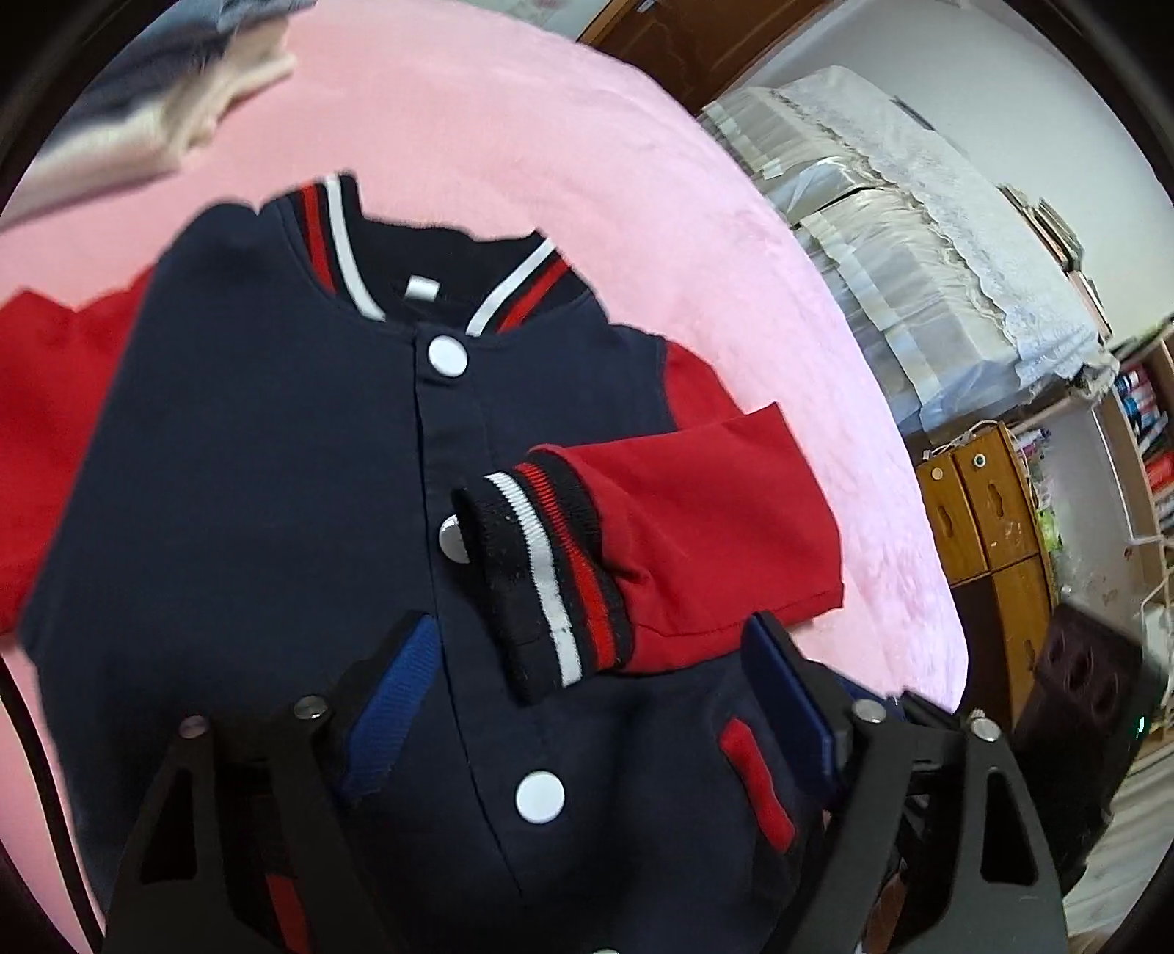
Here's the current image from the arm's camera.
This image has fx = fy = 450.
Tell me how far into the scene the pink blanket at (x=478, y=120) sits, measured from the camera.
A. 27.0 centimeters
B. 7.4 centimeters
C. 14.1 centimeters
A
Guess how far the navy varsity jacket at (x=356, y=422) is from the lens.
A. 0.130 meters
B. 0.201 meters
A
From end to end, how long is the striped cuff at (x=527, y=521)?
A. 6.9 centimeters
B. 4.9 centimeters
A
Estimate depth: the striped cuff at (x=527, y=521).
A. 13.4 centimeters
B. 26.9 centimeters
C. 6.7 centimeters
A
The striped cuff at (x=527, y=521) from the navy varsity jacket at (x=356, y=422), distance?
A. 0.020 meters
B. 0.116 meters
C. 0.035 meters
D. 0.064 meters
D
